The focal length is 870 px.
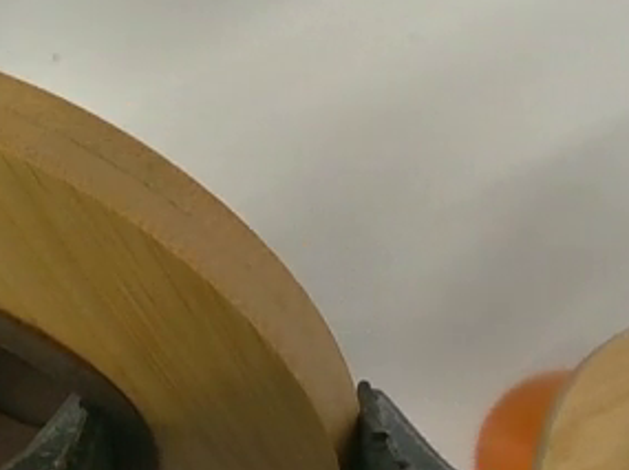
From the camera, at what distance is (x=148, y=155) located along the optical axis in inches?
4.12

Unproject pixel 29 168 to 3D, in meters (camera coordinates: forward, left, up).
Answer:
(0.097, 0.032, 0.007)

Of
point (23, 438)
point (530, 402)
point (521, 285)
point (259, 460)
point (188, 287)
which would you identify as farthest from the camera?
point (521, 285)

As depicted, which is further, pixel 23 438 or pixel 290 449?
pixel 23 438

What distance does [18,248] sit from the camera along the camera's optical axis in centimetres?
10.6

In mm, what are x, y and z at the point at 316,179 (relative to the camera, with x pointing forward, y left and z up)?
(428, -1, 27)

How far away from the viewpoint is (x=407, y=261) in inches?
16.71

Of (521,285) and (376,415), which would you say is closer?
(376,415)

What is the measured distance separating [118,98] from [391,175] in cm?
14.0

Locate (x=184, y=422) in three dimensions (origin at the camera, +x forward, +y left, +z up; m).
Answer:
(0.122, 0.019, -0.027)

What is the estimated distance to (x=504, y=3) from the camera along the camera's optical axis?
1.486 feet

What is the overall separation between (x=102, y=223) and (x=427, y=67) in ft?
1.19

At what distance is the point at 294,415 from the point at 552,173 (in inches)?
13.77

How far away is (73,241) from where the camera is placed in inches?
4.04

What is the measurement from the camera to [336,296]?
16.48 inches

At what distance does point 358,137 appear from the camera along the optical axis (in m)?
0.43

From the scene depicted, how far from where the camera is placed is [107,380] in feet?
0.39

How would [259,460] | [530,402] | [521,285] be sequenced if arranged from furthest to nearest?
[521,285], [530,402], [259,460]

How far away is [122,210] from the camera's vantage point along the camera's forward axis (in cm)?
9.8

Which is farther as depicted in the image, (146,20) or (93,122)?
(146,20)

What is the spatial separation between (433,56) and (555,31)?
6.4cm

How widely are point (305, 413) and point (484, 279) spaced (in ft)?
1.06

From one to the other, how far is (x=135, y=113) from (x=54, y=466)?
34.3cm
